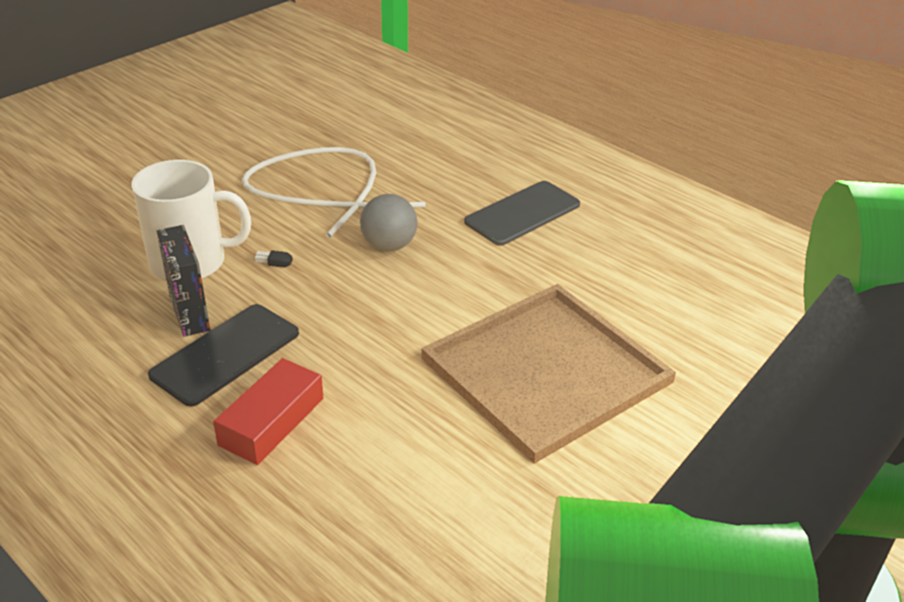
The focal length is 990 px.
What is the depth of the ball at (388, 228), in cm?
113.1
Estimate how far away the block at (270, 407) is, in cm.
92.9
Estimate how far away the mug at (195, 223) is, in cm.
110.9
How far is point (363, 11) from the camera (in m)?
3.909
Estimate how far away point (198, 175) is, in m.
1.110
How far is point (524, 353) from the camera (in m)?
1.022
